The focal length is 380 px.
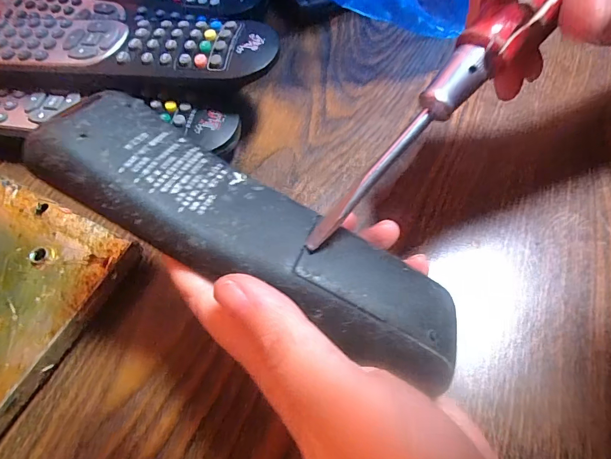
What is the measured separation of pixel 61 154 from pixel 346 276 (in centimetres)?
9.3

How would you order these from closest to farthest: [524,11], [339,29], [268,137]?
1. [524,11]
2. [268,137]
3. [339,29]

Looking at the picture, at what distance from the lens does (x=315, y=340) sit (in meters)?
0.10

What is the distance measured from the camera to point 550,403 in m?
0.16

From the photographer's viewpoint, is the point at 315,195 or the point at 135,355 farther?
the point at 315,195

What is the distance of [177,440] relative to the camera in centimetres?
15.6

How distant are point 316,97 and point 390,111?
4.9 centimetres

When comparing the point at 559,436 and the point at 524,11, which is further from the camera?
the point at 559,436

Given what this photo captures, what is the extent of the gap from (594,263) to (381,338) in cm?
14.1

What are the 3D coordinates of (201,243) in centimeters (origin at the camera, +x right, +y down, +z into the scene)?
(-3.2, 0.4, 11.8)

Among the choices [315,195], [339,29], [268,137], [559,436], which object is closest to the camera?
[559,436]

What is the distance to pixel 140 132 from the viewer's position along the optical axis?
127 mm

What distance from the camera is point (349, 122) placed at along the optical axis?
23.9 centimetres

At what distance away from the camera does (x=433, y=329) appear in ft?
0.41

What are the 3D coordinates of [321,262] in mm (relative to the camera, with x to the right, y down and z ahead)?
(5, 11, 126)

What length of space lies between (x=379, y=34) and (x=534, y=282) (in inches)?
7.76

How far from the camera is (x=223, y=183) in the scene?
0.436 feet

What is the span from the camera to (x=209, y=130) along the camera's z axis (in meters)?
0.20

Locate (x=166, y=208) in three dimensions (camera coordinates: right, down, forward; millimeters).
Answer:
(-43, -7, 118)

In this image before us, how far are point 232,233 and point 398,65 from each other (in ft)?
0.66

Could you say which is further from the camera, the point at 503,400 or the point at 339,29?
the point at 339,29

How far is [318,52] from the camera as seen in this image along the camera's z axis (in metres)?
0.27

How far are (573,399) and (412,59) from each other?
21.9 centimetres
